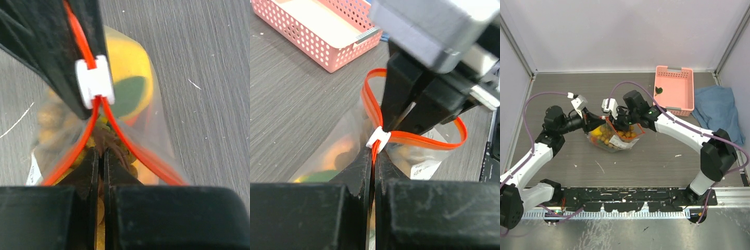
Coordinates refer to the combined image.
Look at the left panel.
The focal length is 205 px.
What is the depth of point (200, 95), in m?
0.31
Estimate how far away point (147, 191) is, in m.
0.03
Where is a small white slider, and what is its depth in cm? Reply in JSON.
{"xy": [94, 78], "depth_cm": 6.4}
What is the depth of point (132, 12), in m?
0.32
